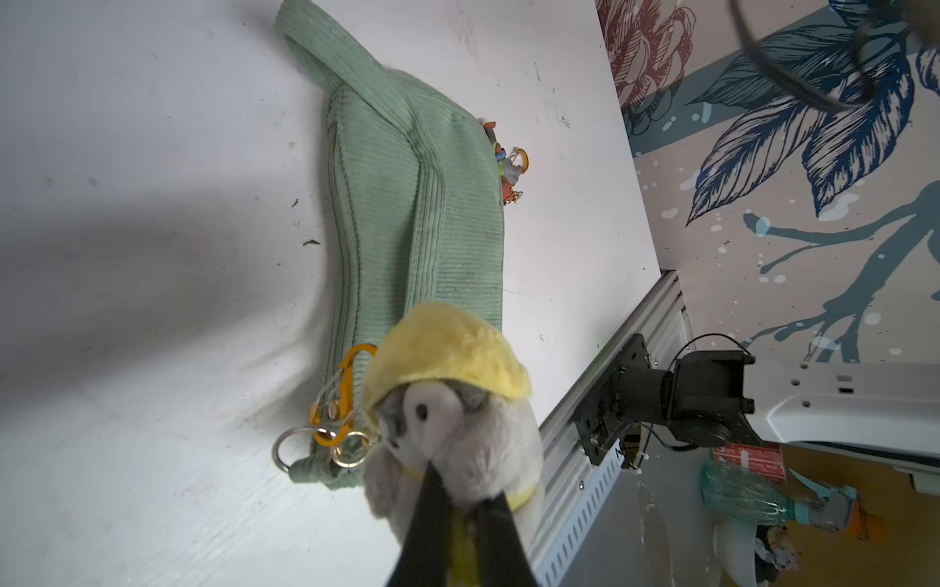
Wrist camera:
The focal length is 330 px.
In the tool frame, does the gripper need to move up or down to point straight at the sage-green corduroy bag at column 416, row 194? up
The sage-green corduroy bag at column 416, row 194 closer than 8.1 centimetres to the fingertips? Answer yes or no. no
